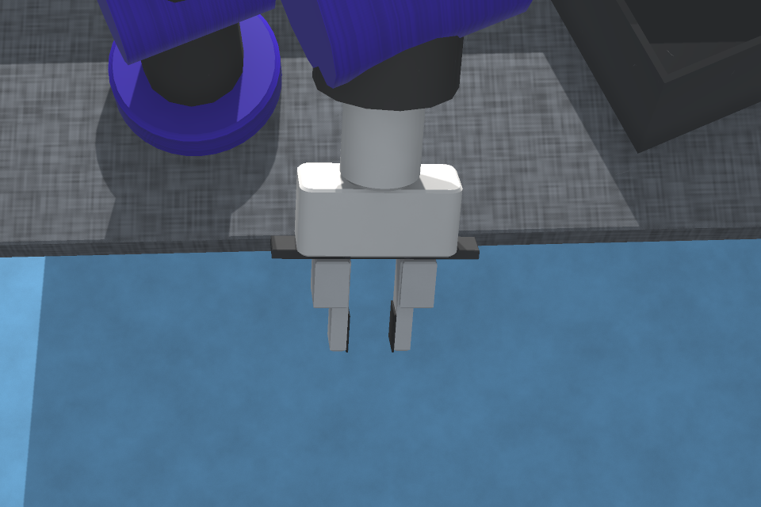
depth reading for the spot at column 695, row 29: 4.2 feet.
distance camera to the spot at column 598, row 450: 6.1 feet.
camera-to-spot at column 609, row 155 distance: 4.1 feet.
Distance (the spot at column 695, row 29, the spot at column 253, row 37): 1.2 feet.
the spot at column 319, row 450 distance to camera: 6.0 feet.
